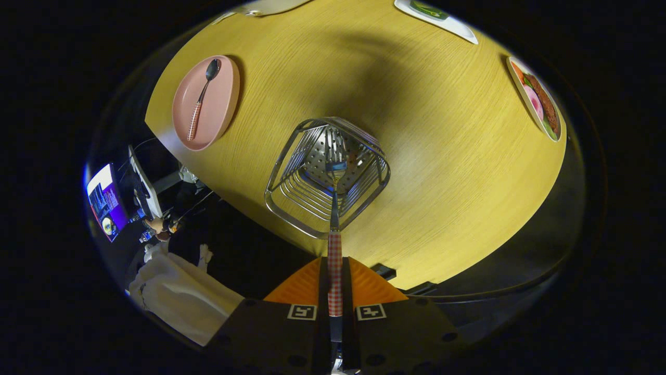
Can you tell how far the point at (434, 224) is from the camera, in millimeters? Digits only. 234
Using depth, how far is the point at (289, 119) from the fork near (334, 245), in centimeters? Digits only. 17.9
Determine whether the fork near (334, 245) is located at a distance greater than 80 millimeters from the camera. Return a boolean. True
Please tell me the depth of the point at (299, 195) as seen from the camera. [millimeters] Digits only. 248
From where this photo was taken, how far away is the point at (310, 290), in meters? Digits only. 0.087
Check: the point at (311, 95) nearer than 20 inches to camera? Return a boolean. True
